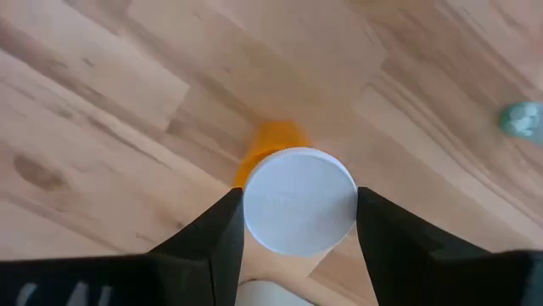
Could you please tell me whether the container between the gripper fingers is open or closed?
Closed, with its cap on.
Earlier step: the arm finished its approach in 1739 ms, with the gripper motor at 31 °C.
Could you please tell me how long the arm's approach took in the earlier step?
1739 ms
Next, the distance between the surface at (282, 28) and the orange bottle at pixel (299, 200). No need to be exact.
Around 10 cm, point to point.
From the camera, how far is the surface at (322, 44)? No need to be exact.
Close to 16 cm.
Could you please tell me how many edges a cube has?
12 edges
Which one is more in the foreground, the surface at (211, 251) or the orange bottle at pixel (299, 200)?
The surface at (211, 251), by the look of it.
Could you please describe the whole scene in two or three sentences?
A black gripper is positioned around an orange container with a round white cap, seen from above. The surface beneath is light wood with a visible plank pattern. A teal object is partly in view at the right edge, and something whitish is partly visible at the bottom.
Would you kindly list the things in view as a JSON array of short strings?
["black gripper fingers", "orange container with a white cap", "wooden surface", "teal object at the right edge", "whitish object at the bottom edge"]
